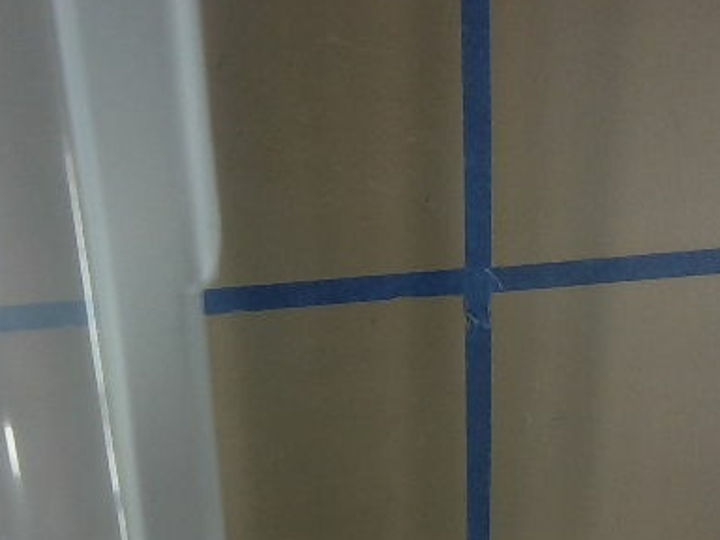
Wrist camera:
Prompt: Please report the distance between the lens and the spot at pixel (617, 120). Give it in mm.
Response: about 317 mm

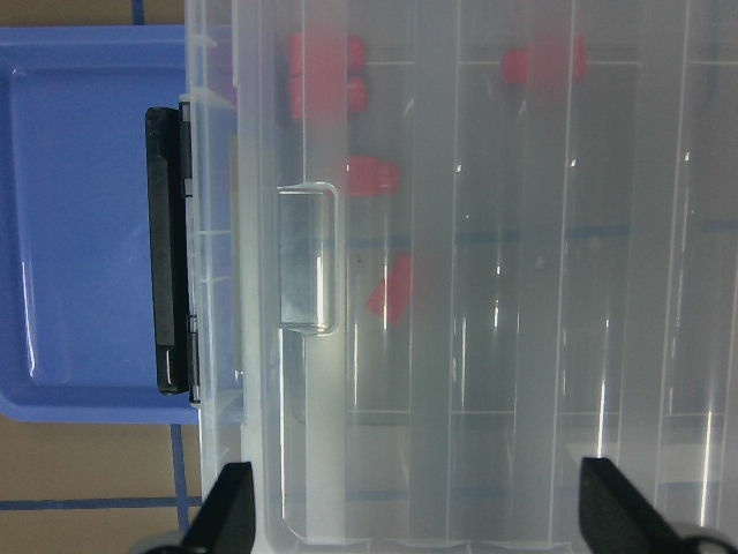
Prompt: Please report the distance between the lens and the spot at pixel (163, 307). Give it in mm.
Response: about 326 mm

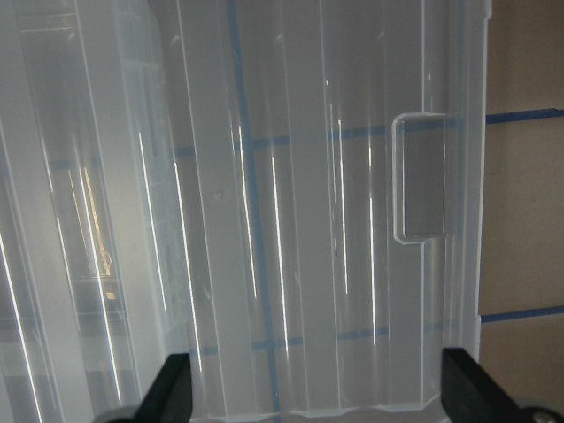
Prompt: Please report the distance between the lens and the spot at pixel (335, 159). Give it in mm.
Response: about 452 mm

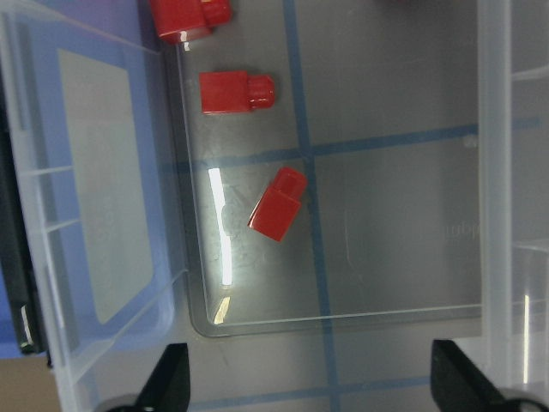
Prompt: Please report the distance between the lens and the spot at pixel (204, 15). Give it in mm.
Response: about 298 mm

